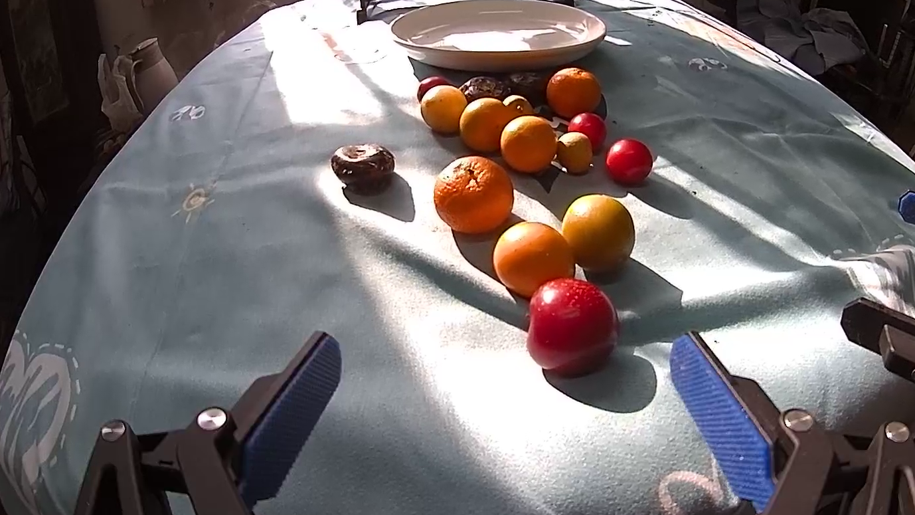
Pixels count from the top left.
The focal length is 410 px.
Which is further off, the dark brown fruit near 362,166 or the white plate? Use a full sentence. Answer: Checking the dark brown fruit near 362,166 against the white plate, the farther from the camera turns out to be the white plate.
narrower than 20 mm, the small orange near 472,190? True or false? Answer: false
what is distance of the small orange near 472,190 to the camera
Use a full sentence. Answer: Seen from the camera, the small orange near 472,190 lies at a depth of 212 mm.
